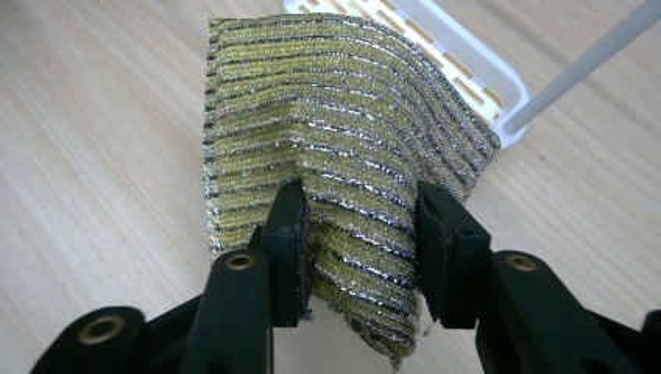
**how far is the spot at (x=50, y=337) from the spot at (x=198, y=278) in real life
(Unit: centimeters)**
About 6.7 cm

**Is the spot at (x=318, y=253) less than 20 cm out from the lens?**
Yep

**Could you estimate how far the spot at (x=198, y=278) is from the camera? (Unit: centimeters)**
About 16.3 cm

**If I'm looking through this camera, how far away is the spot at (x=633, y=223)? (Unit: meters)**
About 0.189 m

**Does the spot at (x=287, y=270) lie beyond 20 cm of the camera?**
Nope

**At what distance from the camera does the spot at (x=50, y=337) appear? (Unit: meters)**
About 0.151 m

